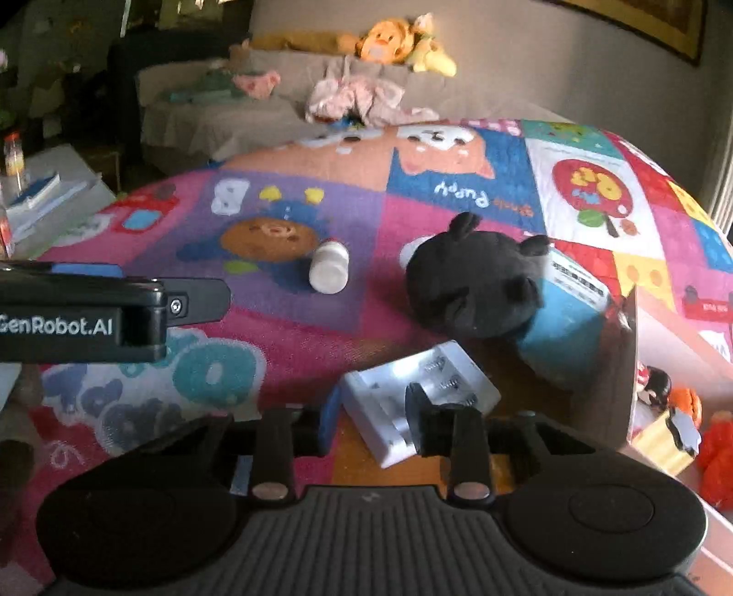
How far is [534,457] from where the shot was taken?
0.216 ft

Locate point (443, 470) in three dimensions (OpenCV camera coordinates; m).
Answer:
(0.037, 0.078, 0.152)

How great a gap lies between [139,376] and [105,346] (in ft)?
0.298

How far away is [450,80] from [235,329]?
128.0cm

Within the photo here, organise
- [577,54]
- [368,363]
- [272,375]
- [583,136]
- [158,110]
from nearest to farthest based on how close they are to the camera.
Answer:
1. [272,375]
2. [368,363]
3. [583,136]
4. [577,54]
5. [158,110]

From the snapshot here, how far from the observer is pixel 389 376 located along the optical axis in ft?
0.577

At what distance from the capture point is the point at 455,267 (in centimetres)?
19.2

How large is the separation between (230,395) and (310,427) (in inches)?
3.64

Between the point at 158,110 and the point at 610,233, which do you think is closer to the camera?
the point at 610,233

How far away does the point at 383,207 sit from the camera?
0.337 m

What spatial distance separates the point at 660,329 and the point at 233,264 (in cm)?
35.2

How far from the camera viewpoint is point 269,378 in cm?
17.5

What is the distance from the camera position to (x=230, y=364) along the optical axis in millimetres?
175

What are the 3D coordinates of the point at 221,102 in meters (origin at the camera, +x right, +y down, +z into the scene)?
(-0.611, -0.869, 1.139)

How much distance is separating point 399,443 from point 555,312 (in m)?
0.132

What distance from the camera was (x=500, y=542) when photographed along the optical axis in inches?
1.66

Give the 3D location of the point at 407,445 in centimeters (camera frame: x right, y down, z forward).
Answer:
(1.7, 6.0, 14.4)

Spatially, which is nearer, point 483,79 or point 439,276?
point 439,276

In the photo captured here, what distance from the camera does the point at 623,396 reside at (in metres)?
0.121

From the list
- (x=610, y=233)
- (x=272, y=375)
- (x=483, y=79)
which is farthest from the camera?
(x=483, y=79)

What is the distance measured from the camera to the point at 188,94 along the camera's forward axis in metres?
1.193

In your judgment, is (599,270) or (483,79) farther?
(483,79)

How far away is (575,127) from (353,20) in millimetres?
1493
